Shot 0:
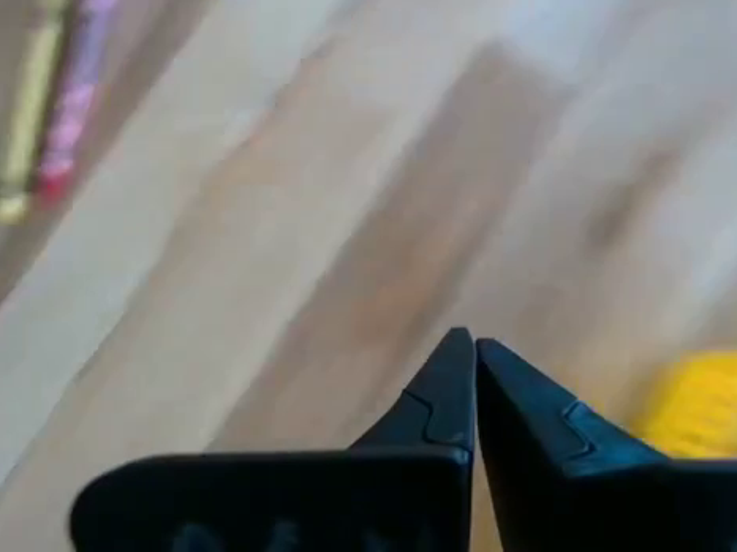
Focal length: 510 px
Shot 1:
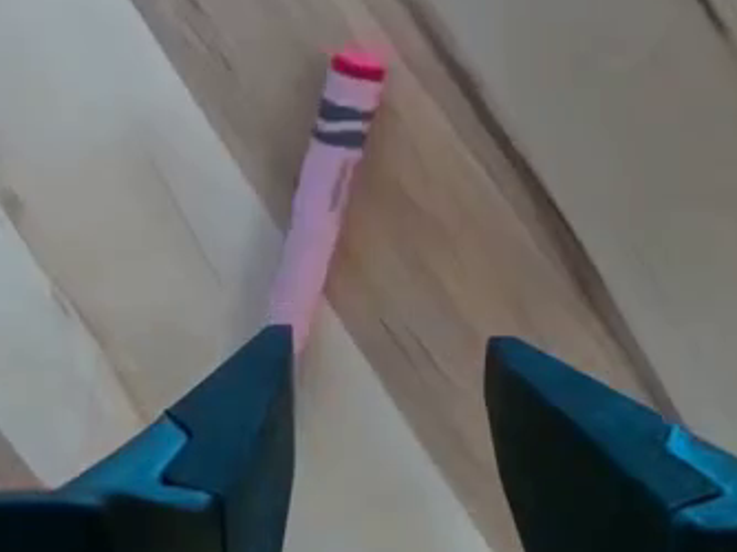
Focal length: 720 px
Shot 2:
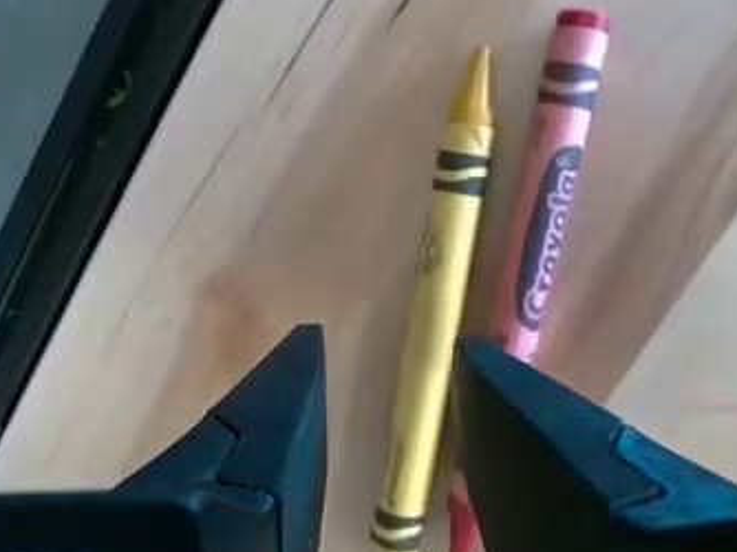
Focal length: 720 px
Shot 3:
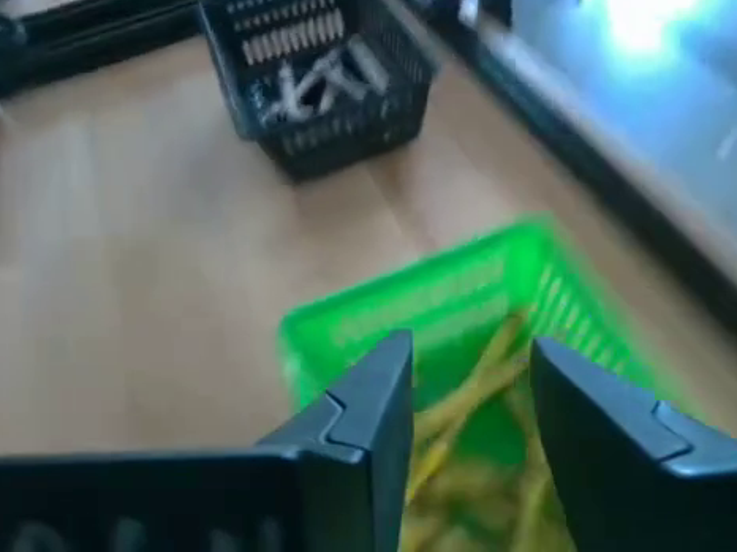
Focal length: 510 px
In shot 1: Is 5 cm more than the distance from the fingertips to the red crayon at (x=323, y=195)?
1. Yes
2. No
1. Yes
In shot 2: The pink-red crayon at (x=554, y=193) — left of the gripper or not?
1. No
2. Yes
1. No
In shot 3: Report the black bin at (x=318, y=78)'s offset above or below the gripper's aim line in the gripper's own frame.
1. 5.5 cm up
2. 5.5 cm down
1. 5.5 cm up
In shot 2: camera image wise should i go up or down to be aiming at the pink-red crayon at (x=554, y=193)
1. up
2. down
1. up
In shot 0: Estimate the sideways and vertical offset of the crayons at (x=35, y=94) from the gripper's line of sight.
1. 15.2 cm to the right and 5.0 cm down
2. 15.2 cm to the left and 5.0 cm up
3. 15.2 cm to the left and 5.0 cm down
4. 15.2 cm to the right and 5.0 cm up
2. 15.2 cm to the left and 5.0 cm up
